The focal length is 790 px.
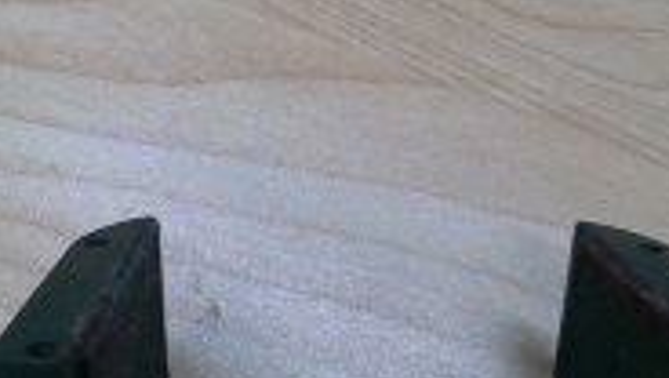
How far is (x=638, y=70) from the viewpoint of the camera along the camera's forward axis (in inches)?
5.59

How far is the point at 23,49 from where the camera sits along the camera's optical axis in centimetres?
13.7

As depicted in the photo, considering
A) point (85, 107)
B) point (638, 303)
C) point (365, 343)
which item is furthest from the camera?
point (85, 107)

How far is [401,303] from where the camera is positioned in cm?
11.4

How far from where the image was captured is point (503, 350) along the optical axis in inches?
4.38

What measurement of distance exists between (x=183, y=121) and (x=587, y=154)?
0.07 metres

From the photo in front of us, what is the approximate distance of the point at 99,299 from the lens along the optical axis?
7.3 cm

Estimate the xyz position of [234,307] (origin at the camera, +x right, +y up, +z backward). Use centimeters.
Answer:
(-1.5, -1.7, -11.3)

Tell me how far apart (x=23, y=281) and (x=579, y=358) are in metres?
0.08

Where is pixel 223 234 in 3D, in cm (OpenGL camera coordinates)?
(-1.7, -0.7, -11.9)

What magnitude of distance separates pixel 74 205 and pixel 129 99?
0.071 feet

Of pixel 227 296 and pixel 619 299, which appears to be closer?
pixel 619 299

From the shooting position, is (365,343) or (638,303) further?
(365,343)

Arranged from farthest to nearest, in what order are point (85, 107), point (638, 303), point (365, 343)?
point (85, 107) → point (365, 343) → point (638, 303)

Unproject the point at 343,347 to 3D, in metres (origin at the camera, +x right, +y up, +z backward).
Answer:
(0.001, -0.022, -0.110)

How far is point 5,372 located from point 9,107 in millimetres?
78

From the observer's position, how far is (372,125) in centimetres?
13.2

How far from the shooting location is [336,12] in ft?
0.48

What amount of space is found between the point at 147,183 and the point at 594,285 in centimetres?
6.9

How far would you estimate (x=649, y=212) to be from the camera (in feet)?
0.41

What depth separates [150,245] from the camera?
9.1 cm

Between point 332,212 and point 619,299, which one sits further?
point 332,212

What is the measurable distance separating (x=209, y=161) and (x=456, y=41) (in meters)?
0.05
